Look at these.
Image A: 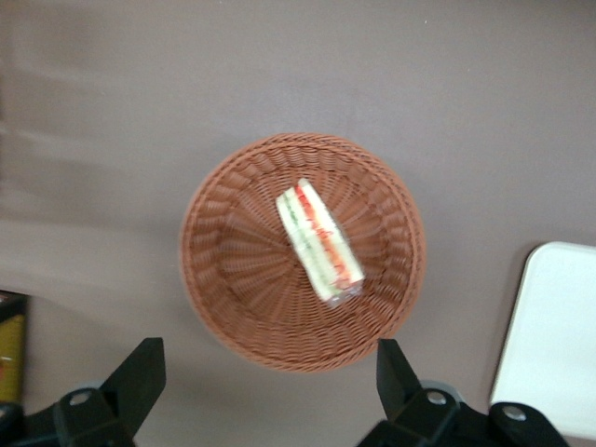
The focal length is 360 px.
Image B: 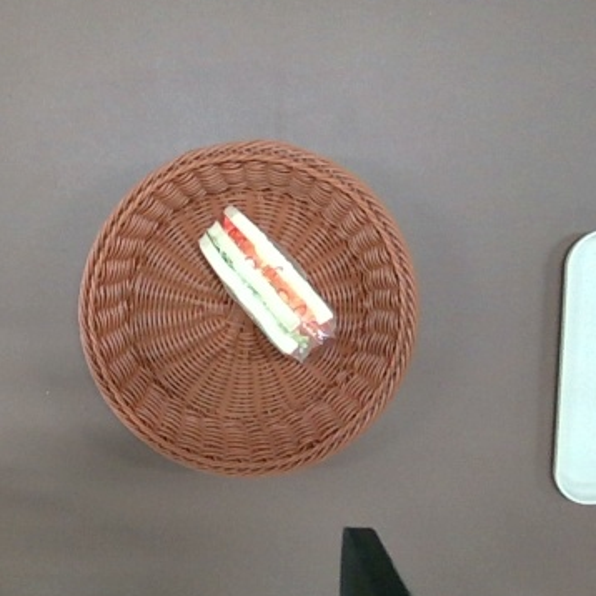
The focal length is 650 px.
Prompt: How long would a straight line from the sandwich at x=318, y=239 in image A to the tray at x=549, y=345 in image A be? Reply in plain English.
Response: Roughly 37.3 cm.

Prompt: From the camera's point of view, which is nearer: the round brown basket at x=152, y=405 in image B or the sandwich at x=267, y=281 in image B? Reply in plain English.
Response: The sandwich sits closer.

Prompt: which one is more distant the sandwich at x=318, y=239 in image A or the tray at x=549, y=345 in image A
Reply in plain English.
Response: It's the tray.

